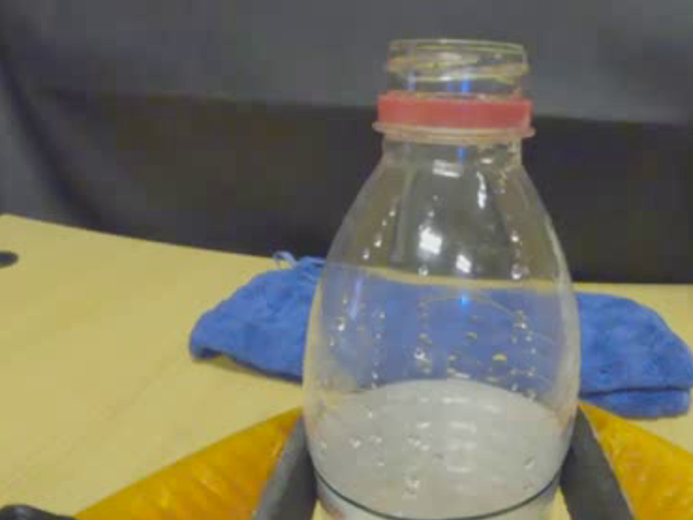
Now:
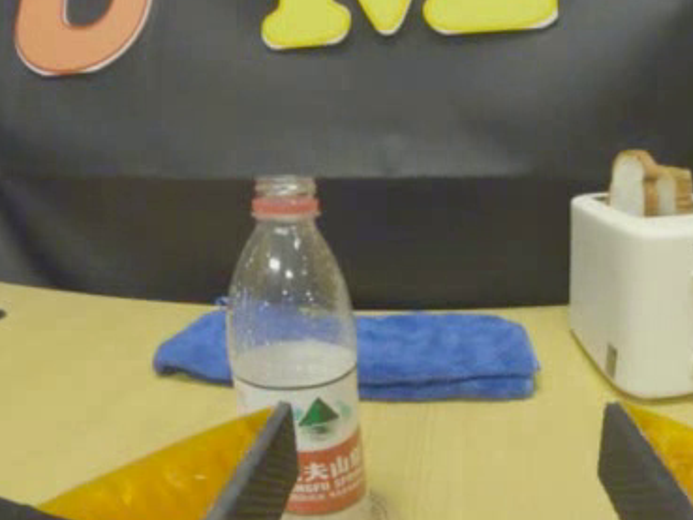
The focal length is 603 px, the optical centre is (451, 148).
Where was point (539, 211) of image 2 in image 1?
[687, 170]
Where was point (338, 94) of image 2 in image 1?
[448, 10]
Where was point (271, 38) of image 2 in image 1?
out of view
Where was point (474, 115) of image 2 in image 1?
[620, 46]
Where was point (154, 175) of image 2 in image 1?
[209, 98]
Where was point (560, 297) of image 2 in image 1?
out of view
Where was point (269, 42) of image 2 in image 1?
out of view
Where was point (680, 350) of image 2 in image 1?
out of view
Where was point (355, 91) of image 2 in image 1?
[470, 6]
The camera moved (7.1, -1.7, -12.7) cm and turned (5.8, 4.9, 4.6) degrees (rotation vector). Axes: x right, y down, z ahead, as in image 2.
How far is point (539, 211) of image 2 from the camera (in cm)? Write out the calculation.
Match in image 1: (687, 170)
Lens distortion: too large to triangulate
Estimated depth ≈ 63.9 cm
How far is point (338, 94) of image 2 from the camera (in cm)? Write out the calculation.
Match in image 1: (448, 10)
Lens distortion: too large to triangulate
Estimated depth ≈ 67.7 cm
